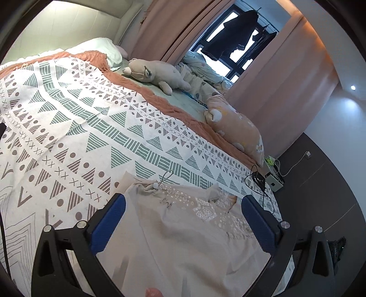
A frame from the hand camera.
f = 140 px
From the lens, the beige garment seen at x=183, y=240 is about 27.1 cm away.
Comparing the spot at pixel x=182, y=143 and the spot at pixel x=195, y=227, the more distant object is the spot at pixel x=182, y=143.
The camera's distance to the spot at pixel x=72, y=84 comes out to 39.4 cm.
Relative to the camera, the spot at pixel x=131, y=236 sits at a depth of 22.3 cm.
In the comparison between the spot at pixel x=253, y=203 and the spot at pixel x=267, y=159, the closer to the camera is the spot at pixel x=253, y=203.
